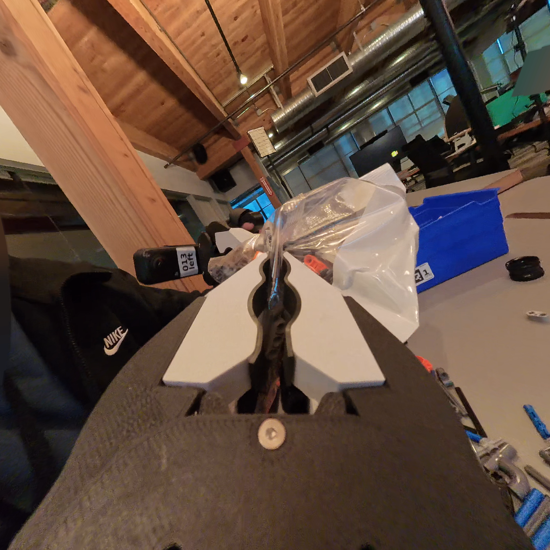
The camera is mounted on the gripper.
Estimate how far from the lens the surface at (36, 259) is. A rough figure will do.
13 inches or so.
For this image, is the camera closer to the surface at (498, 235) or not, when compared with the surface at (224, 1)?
yes
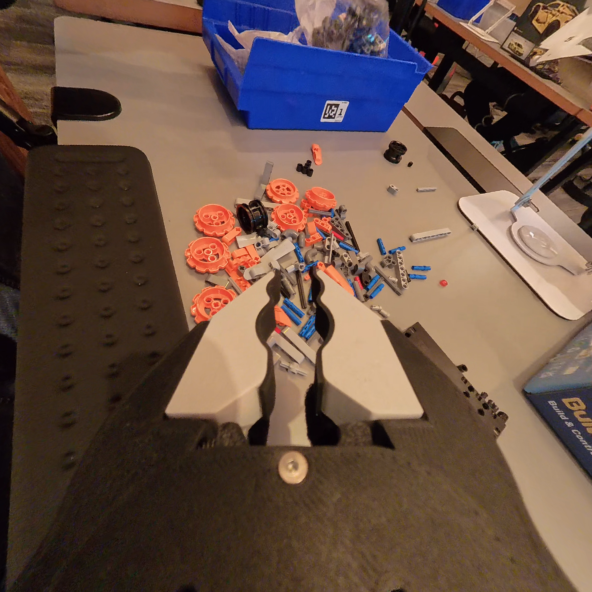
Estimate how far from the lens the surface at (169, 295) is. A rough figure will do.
8 inches or so.
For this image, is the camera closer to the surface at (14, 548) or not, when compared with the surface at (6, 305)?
yes
